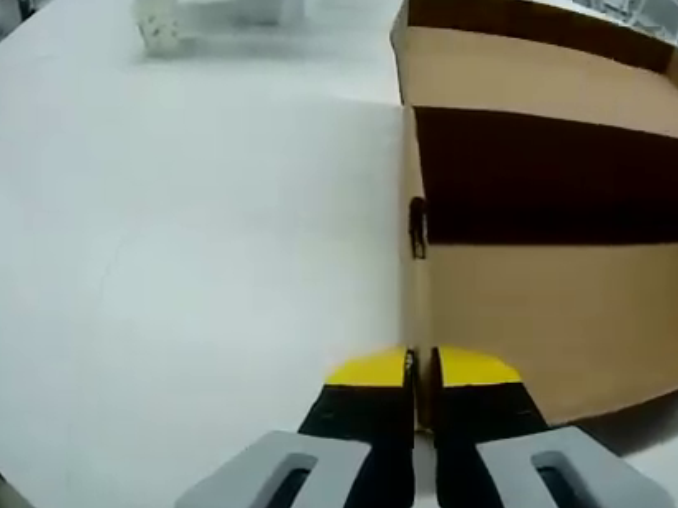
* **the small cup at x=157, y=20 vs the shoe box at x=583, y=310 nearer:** shoe box
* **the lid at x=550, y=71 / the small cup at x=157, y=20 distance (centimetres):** 46.4
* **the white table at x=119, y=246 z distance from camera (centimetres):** 23.4
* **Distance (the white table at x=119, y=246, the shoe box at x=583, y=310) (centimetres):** 33.0
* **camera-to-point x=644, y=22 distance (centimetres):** 151.5
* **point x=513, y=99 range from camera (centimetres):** 16.5
